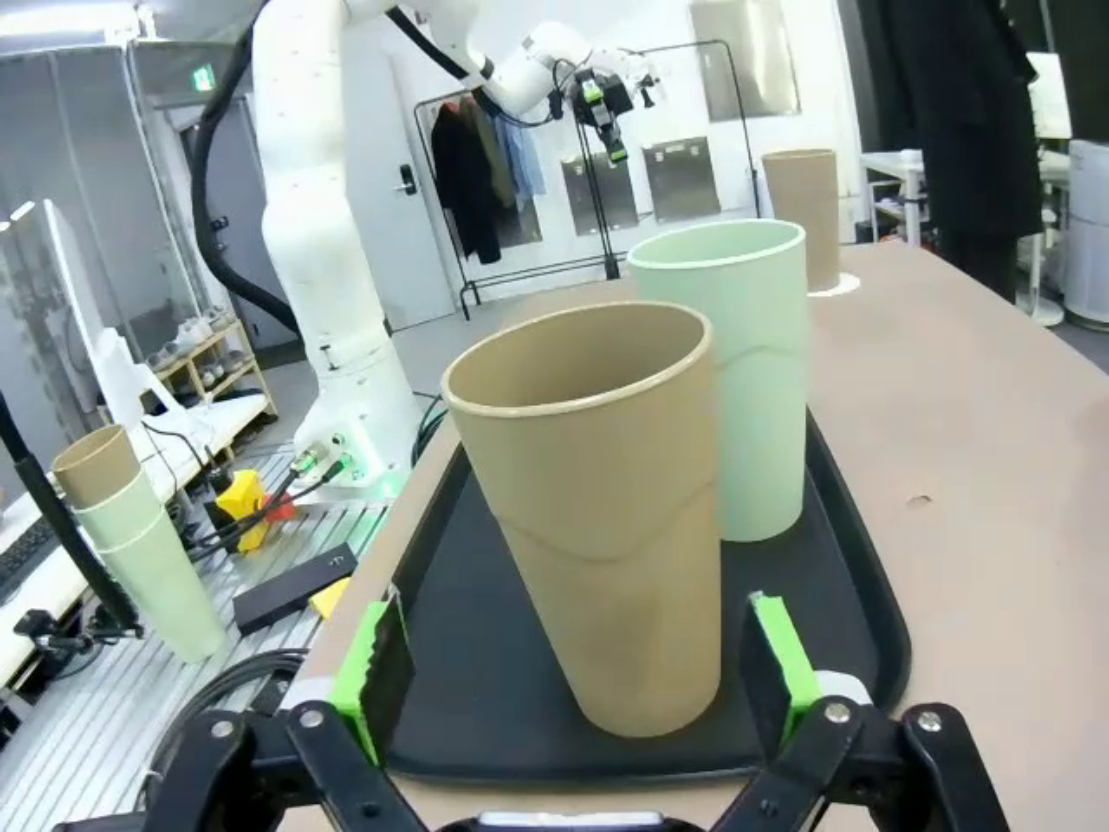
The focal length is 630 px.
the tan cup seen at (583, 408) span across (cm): 6.9
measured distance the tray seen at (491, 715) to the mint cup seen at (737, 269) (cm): 22.1
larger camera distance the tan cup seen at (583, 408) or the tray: tray
